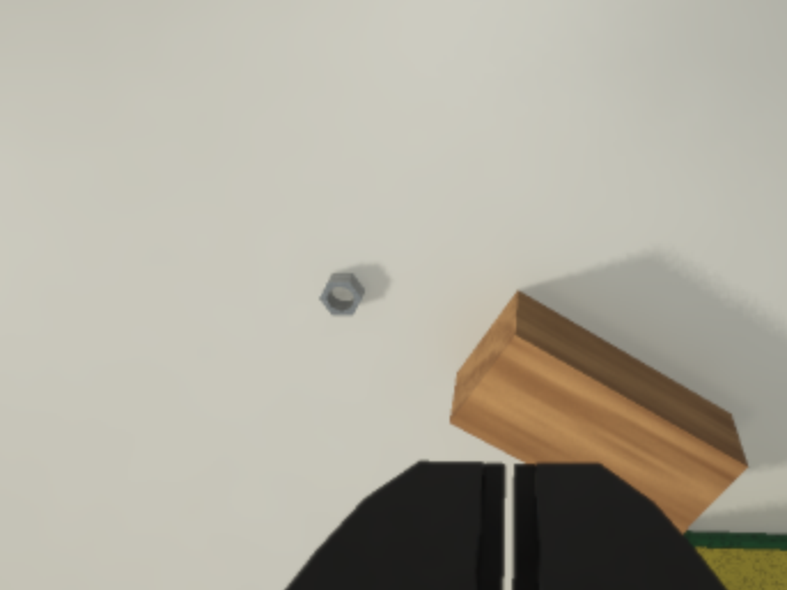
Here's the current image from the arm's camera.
Quick one: fingertip distance to the nut? No need to be exact.
Answer: The nut is located 14 centimeters from the end effector's fingertips.
Please say if the block at <595, 409> is on the left or right of the tool.
Answer: The block at <595, 409> is positioned to the gripper's right.
